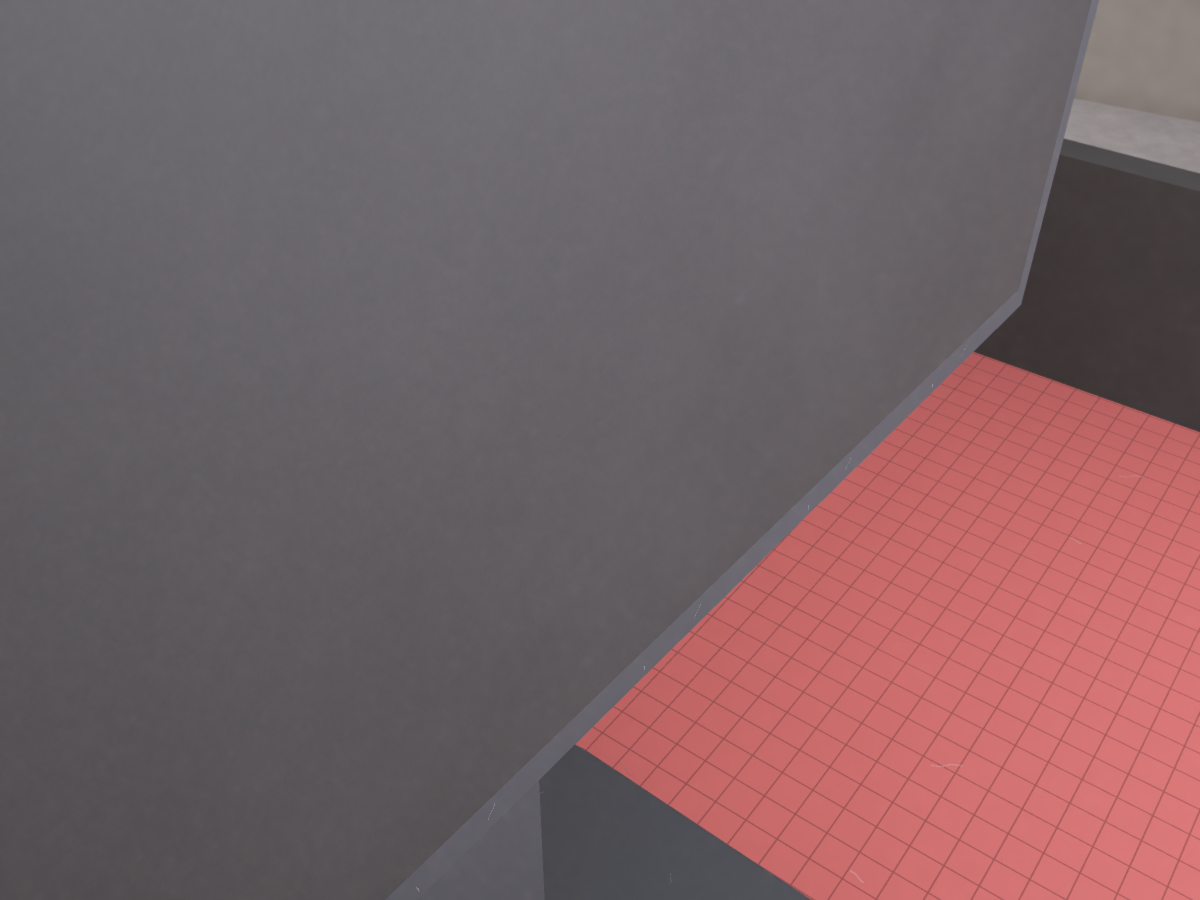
the spot at pixel column 933, row 407 to the spot at pixel column 1144, row 874 depth separation:
22 cm.
the spot at pixel column 653, row 330-the spot at pixel column 238, row 136 closer to camera:
The spot at pixel column 238, row 136.
closer one (the spot at pixel column 948, row 383, the spot at pixel column 22, row 653):
The spot at pixel column 22, row 653.
